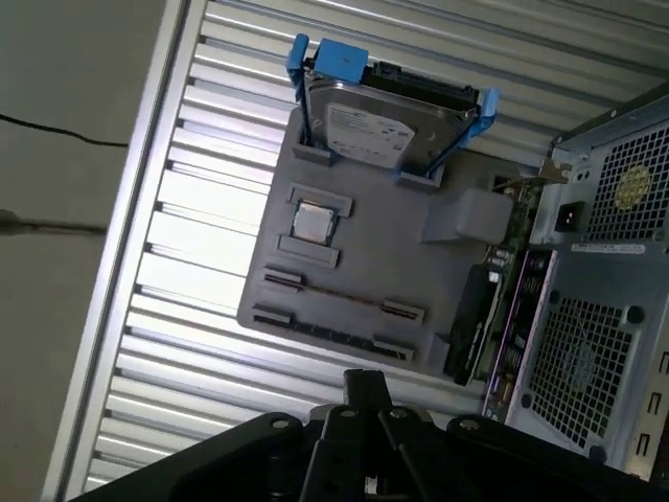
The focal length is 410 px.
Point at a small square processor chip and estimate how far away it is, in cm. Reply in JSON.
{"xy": [310, 223], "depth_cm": 36.5}
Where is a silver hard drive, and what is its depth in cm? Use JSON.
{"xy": [381, 131], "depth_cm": 27.7}
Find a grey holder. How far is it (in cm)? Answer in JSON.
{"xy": [376, 261], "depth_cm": 37.3}
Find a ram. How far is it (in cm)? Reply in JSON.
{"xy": [345, 296], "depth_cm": 37.0}
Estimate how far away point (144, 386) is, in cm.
38.2
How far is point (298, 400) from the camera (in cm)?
38.2
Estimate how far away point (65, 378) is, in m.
1.189
